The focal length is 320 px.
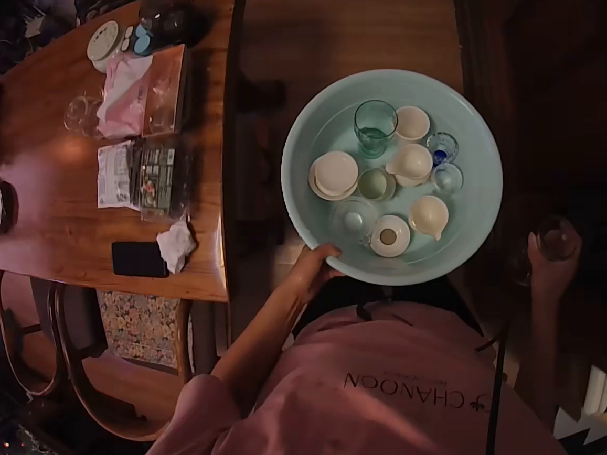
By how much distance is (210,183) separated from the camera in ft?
2.119

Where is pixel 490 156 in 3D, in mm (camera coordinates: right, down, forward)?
(334, -127, 500)

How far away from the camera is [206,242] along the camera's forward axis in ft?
2.166

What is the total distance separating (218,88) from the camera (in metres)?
0.637

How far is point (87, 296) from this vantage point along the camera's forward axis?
100.7cm

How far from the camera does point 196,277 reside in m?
0.662

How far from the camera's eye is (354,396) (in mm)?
238

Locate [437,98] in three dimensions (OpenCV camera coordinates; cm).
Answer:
(24.6, -24.4, 53.4)

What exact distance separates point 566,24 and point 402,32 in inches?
41.28

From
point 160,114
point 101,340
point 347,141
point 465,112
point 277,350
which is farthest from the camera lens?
point 101,340

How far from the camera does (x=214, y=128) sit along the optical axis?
640 millimetres

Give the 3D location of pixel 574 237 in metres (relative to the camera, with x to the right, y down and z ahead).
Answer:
(0.415, 0.022, 0.370)

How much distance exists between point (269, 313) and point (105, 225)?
1.677 feet

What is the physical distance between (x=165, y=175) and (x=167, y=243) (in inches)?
5.68

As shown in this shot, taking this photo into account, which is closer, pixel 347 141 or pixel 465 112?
pixel 465 112

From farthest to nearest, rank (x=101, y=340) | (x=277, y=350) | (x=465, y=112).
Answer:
1. (x=101, y=340)
2. (x=465, y=112)
3. (x=277, y=350)

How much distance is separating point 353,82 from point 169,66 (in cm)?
37.4

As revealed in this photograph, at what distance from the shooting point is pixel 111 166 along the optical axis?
59.0cm

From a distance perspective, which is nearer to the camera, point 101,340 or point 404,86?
point 404,86

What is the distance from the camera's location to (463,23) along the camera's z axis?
112.5 cm

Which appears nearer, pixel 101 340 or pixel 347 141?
pixel 347 141

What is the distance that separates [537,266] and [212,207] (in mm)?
603

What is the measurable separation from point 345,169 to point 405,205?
144mm
